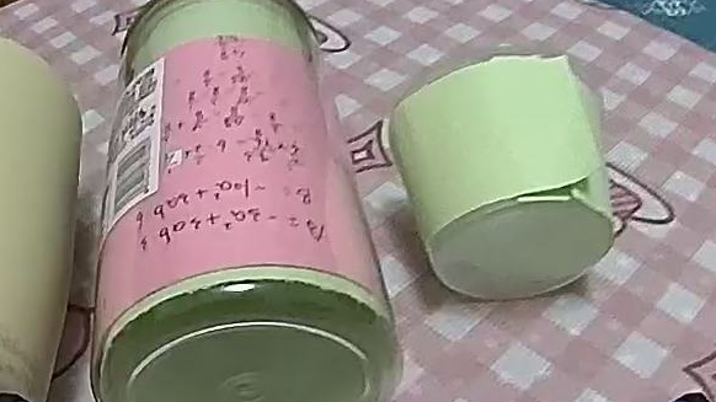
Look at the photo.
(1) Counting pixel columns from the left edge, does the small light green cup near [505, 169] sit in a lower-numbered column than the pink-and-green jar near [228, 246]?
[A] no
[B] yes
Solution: [A]
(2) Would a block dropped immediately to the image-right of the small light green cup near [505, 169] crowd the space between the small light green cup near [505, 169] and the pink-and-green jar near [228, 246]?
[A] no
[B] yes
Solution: [A]
